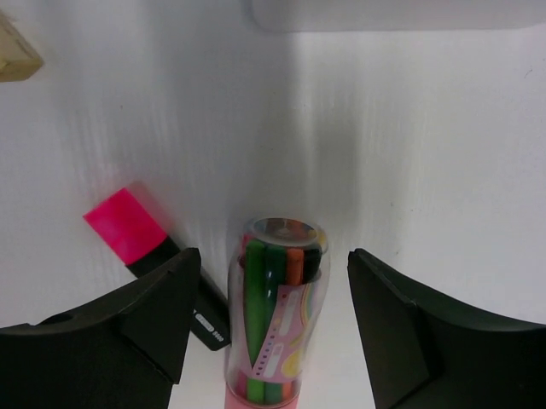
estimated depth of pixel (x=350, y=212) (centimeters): 18.6
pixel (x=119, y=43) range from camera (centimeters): 15.0
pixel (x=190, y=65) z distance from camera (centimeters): 15.6
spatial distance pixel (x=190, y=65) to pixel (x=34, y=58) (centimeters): 6.7
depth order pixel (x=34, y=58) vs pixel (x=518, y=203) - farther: pixel (x=518, y=203)
